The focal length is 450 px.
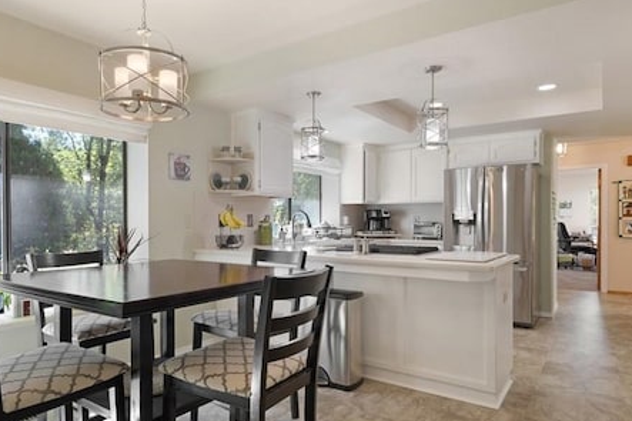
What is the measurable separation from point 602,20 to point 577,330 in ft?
11.0

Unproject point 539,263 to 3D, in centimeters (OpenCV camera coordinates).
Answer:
(248, 59, 521)

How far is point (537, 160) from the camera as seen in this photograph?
5102mm

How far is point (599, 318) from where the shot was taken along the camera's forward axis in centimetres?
530

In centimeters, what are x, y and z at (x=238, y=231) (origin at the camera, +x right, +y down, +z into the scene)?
(-76, 21, 431)

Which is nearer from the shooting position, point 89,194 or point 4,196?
point 4,196

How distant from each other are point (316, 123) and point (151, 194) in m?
1.49

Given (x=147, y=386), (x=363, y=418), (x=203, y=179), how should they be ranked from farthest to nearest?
(x=203, y=179) → (x=363, y=418) → (x=147, y=386)

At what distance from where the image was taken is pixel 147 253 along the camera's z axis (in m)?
3.48

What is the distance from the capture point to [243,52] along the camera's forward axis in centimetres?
335

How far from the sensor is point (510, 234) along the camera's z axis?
492 cm

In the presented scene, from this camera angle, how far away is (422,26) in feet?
8.86

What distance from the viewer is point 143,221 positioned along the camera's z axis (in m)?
3.51

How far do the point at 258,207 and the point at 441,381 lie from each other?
247 cm

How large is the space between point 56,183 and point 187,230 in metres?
1.11

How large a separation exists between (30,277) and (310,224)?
167 inches

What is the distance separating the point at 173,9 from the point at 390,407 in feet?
8.99

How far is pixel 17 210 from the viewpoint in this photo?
2.87 meters

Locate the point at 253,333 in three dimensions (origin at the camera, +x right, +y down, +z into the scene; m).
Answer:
(-0.31, 0.59, 2.11)

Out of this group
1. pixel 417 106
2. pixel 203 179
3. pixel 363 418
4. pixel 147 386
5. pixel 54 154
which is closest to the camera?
pixel 147 386

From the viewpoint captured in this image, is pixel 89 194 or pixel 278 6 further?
pixel 89 194

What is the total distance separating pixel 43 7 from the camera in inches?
101

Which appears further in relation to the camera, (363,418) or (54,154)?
(54,154)
